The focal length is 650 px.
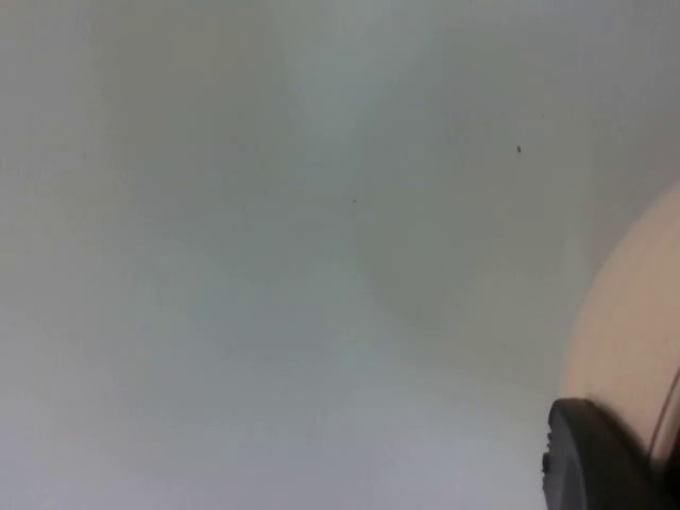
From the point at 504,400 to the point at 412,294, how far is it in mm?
49

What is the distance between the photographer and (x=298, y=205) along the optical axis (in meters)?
0.21

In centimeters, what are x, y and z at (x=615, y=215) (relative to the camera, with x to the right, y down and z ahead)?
(9.2, -1.8, 22.3)

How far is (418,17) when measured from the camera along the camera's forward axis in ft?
0.69

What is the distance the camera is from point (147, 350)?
216 millimetres

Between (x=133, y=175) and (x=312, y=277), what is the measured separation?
0.07 meters

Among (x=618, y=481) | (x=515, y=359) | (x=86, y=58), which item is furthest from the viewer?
(x=515, y=359)

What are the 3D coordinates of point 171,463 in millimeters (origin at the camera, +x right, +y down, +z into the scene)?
(-58, 66, 221)

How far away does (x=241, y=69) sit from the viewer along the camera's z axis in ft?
0.69

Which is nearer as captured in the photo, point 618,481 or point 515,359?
point 618,481

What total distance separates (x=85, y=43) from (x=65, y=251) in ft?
0.21

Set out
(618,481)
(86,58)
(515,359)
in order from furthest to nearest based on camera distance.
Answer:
1. (515,359)
2. (86,58)
3. (618,481)

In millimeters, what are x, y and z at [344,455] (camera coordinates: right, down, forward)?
(0, 65, 225)

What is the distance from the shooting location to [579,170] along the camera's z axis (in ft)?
0.72

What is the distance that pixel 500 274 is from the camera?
222 mm

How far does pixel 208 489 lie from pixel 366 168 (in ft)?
0.40

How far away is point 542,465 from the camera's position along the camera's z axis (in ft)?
0.74

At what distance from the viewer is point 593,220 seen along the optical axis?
0.22 meters

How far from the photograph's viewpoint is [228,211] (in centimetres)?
21.3

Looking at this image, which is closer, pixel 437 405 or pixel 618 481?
pixel 618 481

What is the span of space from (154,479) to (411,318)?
102mm

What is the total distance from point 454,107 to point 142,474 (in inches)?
6.31
